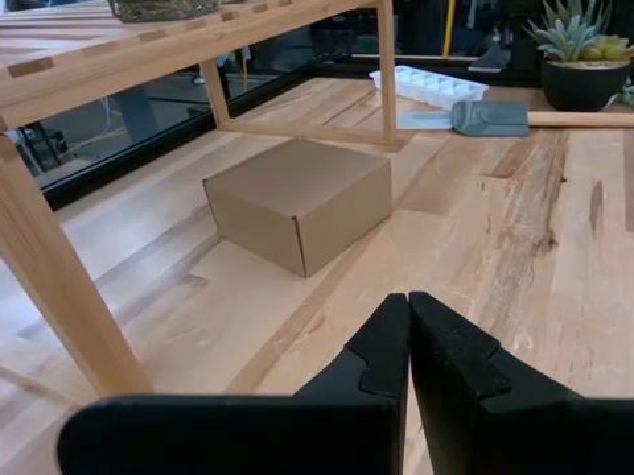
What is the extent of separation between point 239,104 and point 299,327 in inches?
19.48

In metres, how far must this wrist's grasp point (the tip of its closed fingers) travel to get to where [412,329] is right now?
0.02

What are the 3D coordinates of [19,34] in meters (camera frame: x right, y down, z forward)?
(-0.152, -0.104, 0.235)

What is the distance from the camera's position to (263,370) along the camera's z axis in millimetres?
254

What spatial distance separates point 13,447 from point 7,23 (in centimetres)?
26.2

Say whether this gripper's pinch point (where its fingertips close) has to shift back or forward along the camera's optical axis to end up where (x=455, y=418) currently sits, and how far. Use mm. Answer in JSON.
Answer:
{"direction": "back", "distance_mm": 44}

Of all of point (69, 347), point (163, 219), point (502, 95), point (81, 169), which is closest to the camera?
point (69, 347)

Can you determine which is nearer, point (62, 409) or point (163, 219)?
point (62, 409)

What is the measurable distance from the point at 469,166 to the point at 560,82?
0.653 ft

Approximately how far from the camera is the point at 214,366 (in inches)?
10.35

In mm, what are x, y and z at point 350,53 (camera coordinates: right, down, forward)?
(69, -368, 853)

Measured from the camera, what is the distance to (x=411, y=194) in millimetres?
402

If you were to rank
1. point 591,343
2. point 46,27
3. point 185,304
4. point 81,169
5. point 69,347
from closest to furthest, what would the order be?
1. point 69,347
2. point 591,343
3. point 46,27
4. point 185,304
5. point 81,169

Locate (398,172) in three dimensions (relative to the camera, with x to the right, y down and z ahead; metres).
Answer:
(0.086, -0.069, 0.446)

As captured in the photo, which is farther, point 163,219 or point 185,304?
point 163,219

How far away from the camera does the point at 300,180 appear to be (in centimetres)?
33.5

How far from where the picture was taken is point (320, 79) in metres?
0.80

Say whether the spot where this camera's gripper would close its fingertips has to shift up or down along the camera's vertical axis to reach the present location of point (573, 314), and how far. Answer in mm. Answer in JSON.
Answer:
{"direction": "down", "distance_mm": 28}

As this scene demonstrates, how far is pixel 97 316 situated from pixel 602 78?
1.844ft

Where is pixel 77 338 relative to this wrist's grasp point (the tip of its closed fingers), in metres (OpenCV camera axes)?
(-0.127, 0.025, 0.093)

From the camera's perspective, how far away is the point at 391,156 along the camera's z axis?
481 mm

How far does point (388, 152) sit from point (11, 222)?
1.279ft

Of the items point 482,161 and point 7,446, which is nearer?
point 7,446

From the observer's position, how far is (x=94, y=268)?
14.66 inches

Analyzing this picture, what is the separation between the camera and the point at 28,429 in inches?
9.61

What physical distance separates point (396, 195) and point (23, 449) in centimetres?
32.1

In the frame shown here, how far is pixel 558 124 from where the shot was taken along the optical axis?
0.48 m
